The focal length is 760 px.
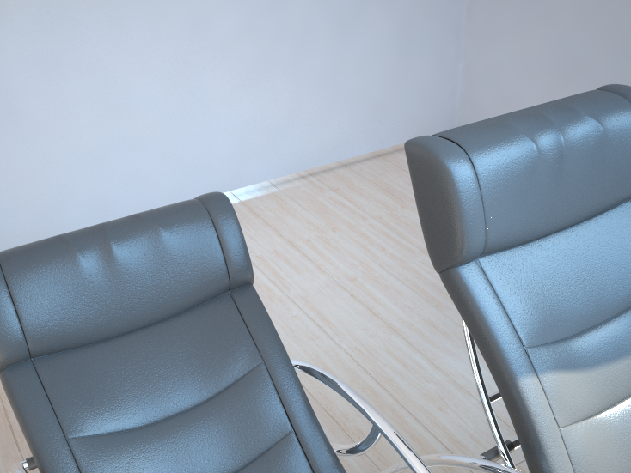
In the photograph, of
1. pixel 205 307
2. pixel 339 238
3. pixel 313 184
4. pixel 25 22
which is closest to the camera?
pixel 205 307

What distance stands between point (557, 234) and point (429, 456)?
68 centimetres

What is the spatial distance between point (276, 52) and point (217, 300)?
88.0 inches

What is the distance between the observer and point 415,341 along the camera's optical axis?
314 cm

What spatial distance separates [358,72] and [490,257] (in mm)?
2749

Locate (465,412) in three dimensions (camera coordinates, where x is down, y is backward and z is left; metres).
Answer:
(0.64, -2.78, -0.54)

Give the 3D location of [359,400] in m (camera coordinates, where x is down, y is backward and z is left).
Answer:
(0.40, -1.87, -0.11)

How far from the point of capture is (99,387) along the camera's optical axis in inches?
76.2

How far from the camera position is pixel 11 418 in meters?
2.79

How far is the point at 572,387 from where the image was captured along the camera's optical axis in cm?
185

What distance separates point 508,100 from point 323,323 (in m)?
2.08

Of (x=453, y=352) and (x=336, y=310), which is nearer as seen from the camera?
(x=453, y=352)

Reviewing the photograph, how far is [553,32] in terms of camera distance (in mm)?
4117

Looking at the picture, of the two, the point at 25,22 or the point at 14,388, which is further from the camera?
the point at 25,22

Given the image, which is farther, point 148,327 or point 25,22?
point 25,22

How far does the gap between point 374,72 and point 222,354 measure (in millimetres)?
2798

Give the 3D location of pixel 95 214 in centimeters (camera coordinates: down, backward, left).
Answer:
(-12, -390, 113)

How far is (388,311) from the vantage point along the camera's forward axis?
3.33m

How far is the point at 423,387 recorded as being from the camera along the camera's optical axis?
114 inches

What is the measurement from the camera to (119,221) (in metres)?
2.09

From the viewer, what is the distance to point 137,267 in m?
2.05

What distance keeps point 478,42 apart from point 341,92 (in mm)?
935

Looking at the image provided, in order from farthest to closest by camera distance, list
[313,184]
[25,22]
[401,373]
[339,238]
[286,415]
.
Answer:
[313,184] → [339,238] → [25,22] → [401,373] → [286,415]
